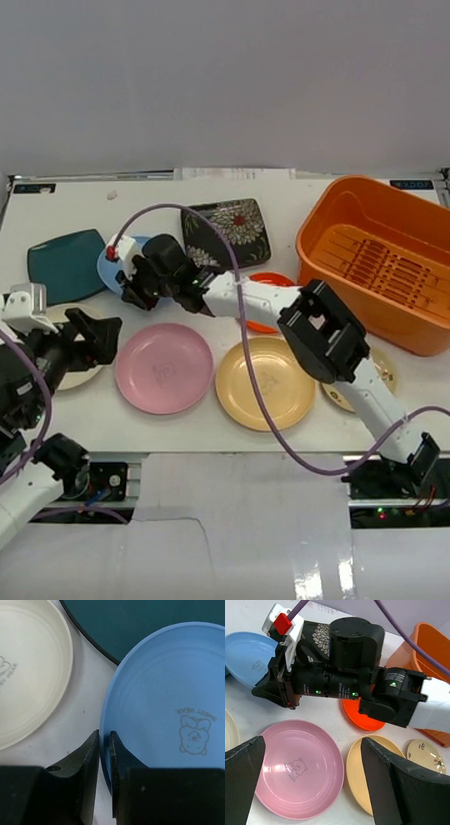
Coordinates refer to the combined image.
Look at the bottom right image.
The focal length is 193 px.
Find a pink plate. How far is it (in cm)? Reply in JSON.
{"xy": [297, 771], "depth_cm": 40.4}
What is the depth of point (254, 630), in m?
0.510
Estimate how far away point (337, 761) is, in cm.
43.5
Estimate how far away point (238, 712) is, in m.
0.403
